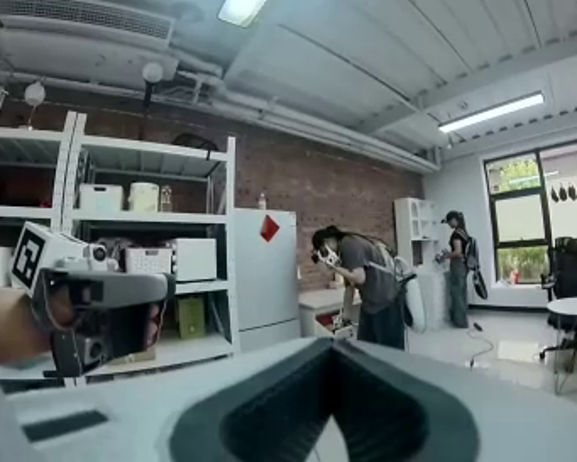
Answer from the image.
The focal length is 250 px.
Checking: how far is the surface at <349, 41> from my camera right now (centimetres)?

approx. 177.2 cm

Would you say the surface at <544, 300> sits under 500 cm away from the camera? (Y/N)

Y

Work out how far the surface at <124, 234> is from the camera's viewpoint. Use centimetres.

approx. 184.8 cm

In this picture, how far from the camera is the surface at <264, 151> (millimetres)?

approx. 2683 mm

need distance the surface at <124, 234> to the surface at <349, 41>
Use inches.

approx. 92.0 in

